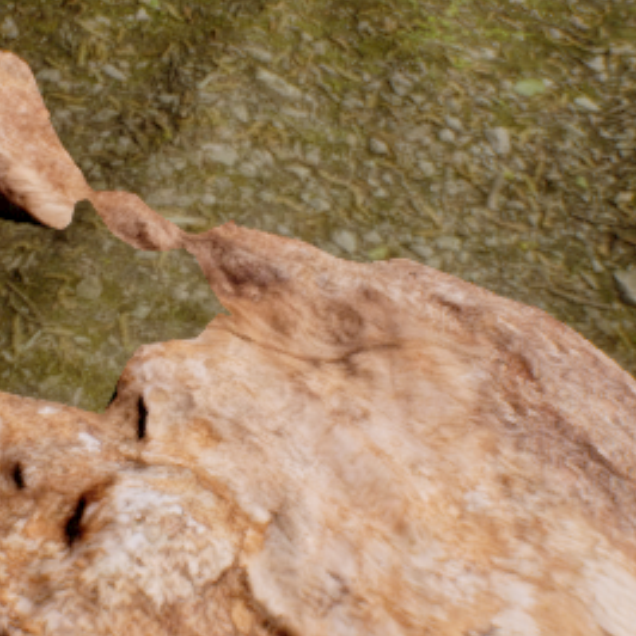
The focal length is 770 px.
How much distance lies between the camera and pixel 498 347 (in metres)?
25.1

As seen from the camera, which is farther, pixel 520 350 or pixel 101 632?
pixel 520 350

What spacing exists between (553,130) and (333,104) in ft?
29.7

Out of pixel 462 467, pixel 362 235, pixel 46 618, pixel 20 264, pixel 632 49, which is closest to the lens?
pixel 46 618

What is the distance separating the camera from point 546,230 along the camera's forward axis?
30.3m

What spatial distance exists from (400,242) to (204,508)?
13388 millimetres

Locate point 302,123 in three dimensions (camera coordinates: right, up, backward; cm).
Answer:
(-75, 779, -3028)

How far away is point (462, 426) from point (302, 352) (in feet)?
16.8

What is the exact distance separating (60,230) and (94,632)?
548 inches

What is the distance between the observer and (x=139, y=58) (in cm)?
3077

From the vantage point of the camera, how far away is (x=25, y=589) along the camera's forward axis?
15.7 meters

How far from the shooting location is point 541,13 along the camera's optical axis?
38.1m

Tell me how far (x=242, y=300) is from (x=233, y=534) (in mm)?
8496

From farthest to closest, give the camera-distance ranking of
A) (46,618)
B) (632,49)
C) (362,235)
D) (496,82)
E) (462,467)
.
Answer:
1. (632,49)
2. (496,82)
3. (362,235)
4. (462,467)
5. (46,618)

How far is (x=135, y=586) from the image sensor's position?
1609cm

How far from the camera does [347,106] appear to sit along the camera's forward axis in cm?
3156

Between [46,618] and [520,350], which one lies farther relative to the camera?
[520,350]

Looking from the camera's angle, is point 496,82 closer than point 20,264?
No

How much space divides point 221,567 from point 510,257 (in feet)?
55.0

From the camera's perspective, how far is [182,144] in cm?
2811

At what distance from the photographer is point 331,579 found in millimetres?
18473

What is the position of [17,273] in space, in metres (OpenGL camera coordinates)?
(-9.76, 1.43, -23.49)

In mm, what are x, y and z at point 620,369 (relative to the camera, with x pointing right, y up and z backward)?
(9398, -1525, -27030)
